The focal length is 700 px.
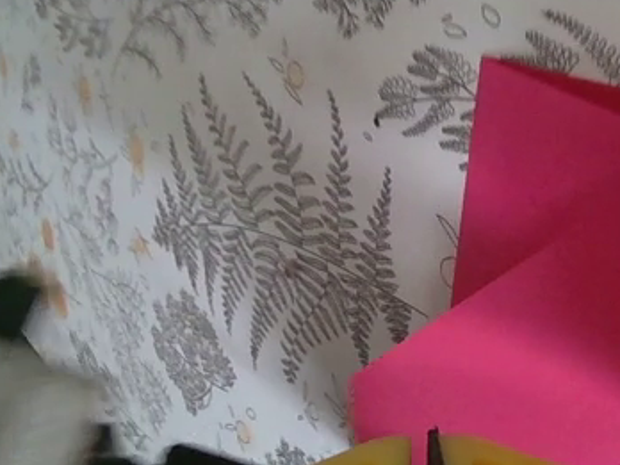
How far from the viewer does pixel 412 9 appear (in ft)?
0.496

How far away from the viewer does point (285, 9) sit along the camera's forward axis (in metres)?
0.191

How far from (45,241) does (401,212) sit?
13.16 inches

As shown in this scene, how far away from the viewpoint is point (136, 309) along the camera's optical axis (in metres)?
0.342

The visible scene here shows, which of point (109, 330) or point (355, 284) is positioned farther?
point (109, 330)

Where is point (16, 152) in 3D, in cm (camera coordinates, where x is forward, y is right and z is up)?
(46.6, -18.2, 5.1)

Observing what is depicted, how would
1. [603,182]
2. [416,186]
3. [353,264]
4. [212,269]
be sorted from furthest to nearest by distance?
[212,269] → [353,264] → [416,186] → [603,182]

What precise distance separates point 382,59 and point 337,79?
0.062 ft

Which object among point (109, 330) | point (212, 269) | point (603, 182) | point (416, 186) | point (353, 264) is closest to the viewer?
point (603, 182)

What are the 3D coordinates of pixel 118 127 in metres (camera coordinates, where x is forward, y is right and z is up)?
(0.313, -0.081, 0.046)

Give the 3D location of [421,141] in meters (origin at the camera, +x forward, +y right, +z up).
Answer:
(0.158, 0.026, 0.021)

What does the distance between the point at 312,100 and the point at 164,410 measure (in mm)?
202

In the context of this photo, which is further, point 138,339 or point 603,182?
point 138,339

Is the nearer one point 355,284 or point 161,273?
point 355,284

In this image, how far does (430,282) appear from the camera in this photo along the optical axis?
6.53 inches

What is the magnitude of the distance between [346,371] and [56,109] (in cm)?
24.6

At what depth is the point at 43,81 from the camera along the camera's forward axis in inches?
15.17

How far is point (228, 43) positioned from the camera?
0.722 feet

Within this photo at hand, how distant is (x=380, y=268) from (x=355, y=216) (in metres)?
0.015

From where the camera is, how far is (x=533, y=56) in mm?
127

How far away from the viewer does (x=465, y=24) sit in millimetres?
139

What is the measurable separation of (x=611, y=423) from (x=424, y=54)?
0.281ft

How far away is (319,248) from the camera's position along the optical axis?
0.202 meters
